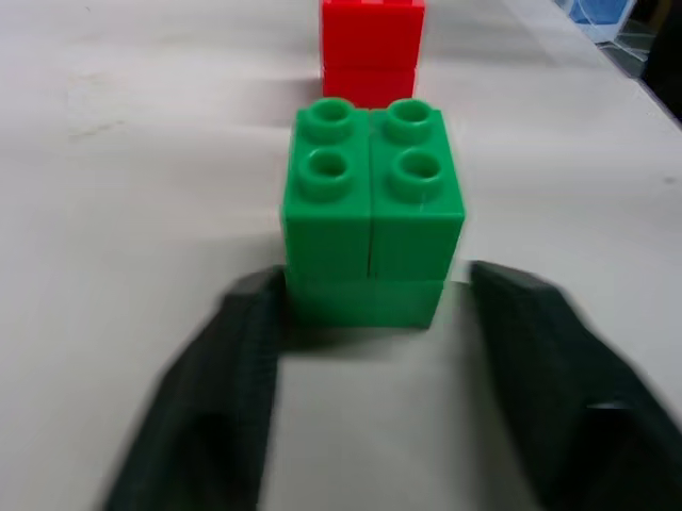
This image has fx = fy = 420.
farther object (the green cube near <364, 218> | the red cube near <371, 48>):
the red cube
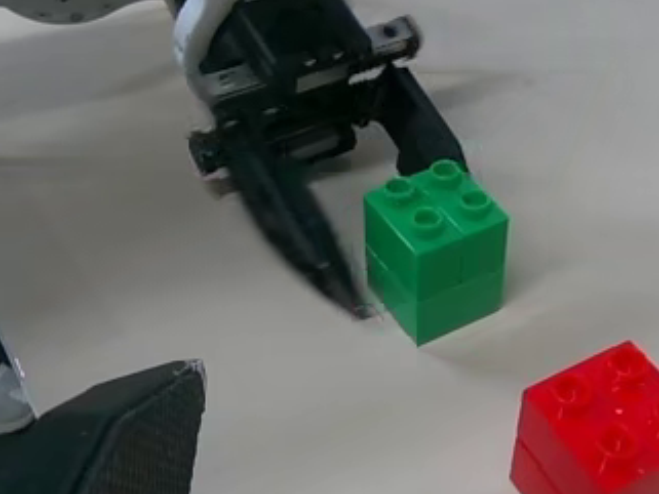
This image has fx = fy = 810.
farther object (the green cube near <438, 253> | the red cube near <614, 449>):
the green cube
